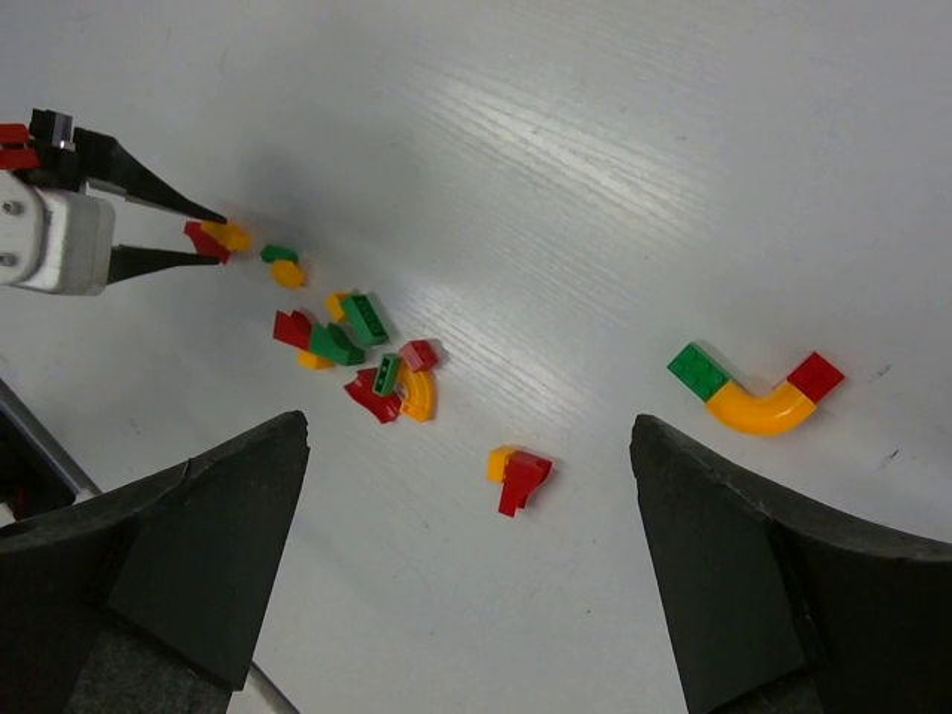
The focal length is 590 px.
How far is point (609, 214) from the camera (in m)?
0.289
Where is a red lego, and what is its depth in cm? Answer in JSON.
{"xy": [814, 378], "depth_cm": 24.6}
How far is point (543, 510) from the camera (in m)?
0.318
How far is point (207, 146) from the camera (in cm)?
41.5
